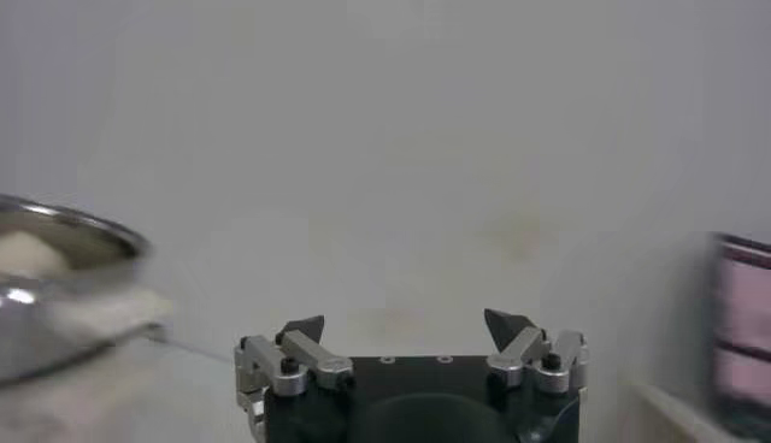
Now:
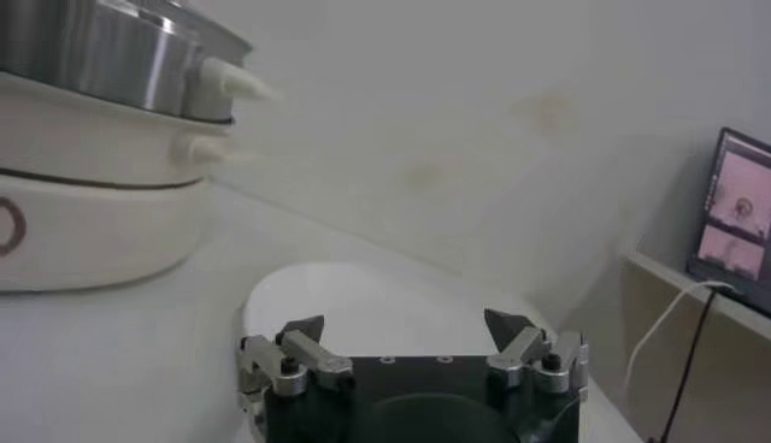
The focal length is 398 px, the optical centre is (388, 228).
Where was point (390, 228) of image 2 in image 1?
hidden
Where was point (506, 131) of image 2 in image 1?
[474, 262]
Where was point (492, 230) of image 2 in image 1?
hidden
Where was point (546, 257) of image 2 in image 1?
hidden
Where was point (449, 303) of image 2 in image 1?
out of view
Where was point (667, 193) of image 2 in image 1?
[672, 308]
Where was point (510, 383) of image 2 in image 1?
on the gripper
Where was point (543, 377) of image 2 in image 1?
on the gripper
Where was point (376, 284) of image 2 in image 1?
out of view
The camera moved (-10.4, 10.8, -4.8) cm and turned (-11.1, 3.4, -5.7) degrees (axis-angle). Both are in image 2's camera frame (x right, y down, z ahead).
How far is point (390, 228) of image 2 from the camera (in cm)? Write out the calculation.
Same point in image 1: hidden, so can't triangulate
Estimated depth ≈ 71.1 cm
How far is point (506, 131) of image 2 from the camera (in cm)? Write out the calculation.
Same point in image 1: (474, 262)
Lens distortion: small
Corrected for the turn = (474, 262) rotated by (11.1, -3.4, 5.7) degrees = (450, 192)
Parallax in y = 192 - 131 = 61 px
Pixels from centre = 192 - 228 = -36 px
Depth = (focal length · move down - pixels from centre · move ahead) / parallax = (398 · 10.8 - (-36) · (-4.8)) / 61 = (4298.4 - 172.8) / 61 = 4125.6 / 61 = 67.6 cm
